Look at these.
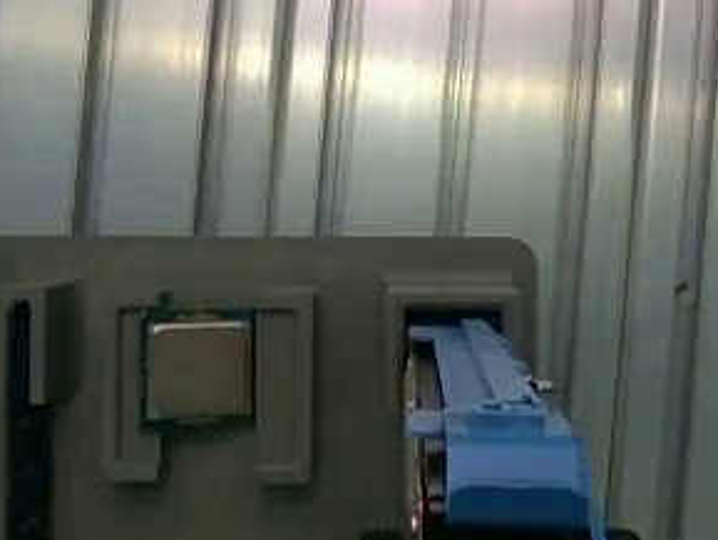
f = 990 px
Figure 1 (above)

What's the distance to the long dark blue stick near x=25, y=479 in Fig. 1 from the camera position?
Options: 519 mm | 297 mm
297 mm
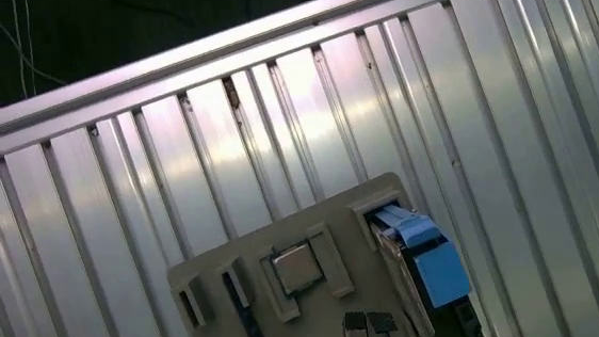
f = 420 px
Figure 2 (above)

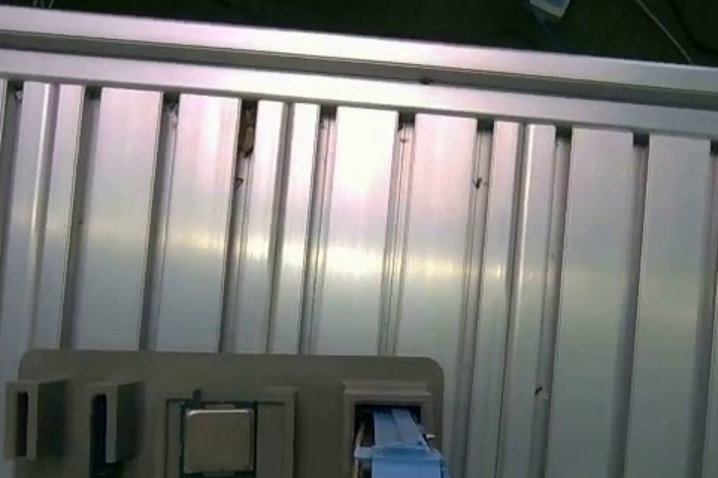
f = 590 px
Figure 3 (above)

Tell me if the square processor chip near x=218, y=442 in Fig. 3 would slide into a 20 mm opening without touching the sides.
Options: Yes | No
No
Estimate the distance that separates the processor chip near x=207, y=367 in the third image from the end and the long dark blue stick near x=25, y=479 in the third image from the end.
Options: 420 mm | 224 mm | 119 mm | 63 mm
63 mm
